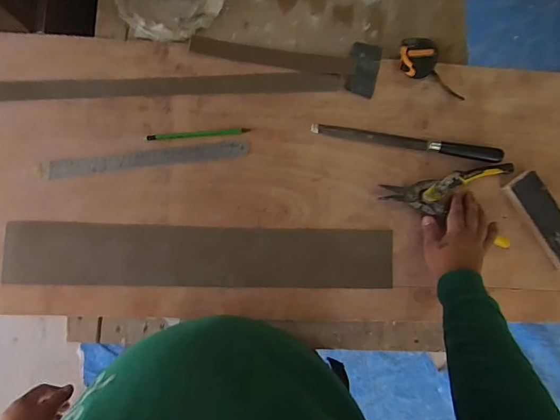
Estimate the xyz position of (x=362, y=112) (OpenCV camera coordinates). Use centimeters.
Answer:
(14.4, -16.8, 59.3)

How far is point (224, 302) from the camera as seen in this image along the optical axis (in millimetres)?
565

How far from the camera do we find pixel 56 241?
55.9cm

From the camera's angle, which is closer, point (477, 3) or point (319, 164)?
point (319, 164)

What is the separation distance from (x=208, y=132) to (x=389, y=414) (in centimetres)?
124.3

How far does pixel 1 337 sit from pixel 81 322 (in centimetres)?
99.2

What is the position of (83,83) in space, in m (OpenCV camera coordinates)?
(-0.324, -0.209, 0.583)

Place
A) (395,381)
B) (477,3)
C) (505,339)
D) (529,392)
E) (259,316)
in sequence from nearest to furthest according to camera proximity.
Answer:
(529,392) < (505,339) < (259,316) < (395,381) < (477,3)

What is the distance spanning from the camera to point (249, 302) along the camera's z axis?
1.840ft

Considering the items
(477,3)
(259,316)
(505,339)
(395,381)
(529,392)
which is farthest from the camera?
(477,3)

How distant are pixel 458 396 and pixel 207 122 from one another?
1.769 ft

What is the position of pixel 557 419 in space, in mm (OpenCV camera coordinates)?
(288, 218, 346)

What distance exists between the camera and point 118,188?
1.876ft

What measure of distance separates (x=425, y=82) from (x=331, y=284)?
39.7 cm

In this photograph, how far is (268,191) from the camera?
0.581 meters

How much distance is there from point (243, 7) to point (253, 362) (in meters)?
0.589

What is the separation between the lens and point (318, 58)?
0.602 meters

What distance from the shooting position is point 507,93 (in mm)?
611

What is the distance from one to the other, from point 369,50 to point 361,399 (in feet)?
3.997

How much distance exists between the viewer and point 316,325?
1.868 feet

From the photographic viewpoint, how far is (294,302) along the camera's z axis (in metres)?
0.559

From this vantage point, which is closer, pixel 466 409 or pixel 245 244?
pixel 466 409

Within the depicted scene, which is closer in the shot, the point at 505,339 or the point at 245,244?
the point at 505,339
